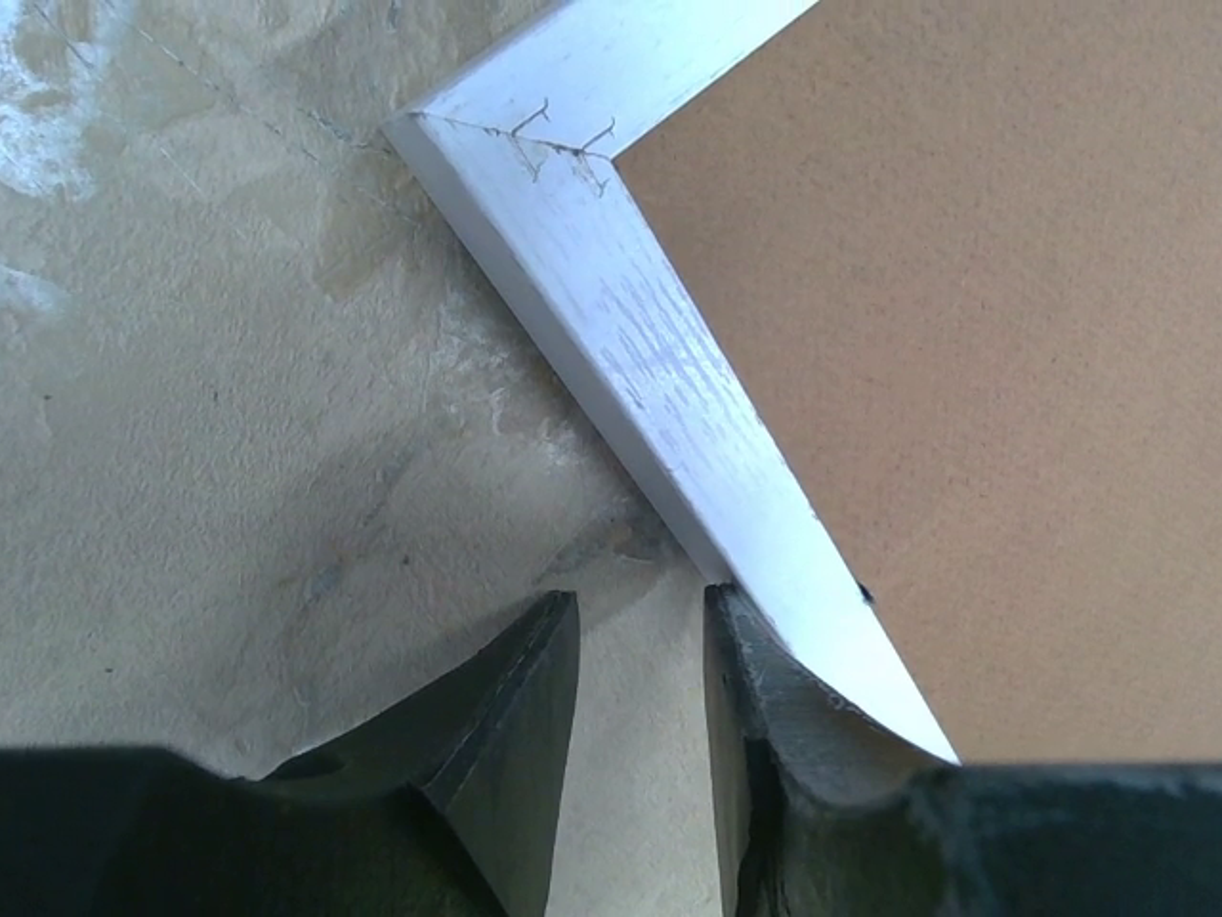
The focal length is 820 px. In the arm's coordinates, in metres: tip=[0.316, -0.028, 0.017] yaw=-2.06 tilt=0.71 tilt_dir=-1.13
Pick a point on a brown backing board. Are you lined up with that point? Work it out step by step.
Brown backing board: pixel (1068, 234)
Where the gripper would land if it went straight down: (619, 584)
Error right in the image ≈ 0.089 m
Error up in the image ≈ 0.064 m
Image right, in the arm's axes = (cos(yaw), sin(yaw)) = (cos(-2.06), sin(-2.06)) = (-0.470, -0.883)
Image up, in the arm's axes = (-sin(yaw), cos(yaw)) = (0.883, -0.470)
Move = error right × image right + error up × image up = 0.089 × (-0.470, -0.883) + 0.064 × (0.883, -0.470) = (0.015, -0.109) m
New position = tip + move = (0.316, -0.028) + (0.015, -0.109) = (0.331, -0.137) m
Distance to move = √(0.015² + (-0.109)²) = 0.110 m
Lined up (within 0.02 m)? 0.110 ≥ 0.02, so no
